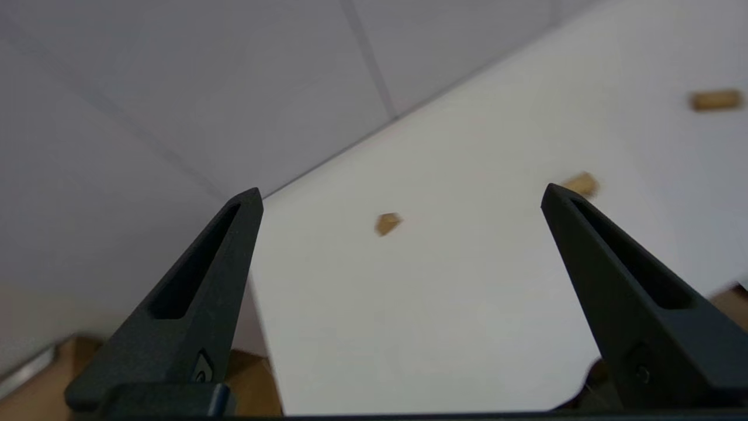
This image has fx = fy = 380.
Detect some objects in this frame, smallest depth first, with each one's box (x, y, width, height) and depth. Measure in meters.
- small wooden block: [562, 172, 37, 26]; 0.586 m
- small wooden block: [691, 89, 52, 23]; 0.603 m
- small wooden block: [376, 213, 26, 23]; 0.703 m
- small wooden block: [224, 350, 59, 67]; 1.466 m

